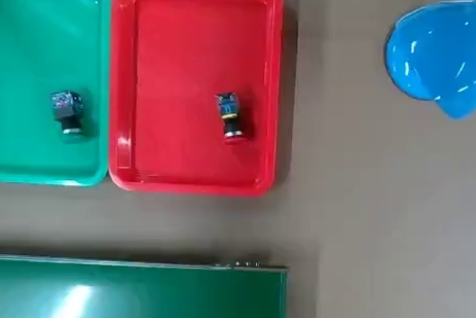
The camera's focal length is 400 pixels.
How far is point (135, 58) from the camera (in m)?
0.64
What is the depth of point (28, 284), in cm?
60.2
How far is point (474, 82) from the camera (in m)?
0.34
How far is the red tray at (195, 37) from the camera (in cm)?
62.0
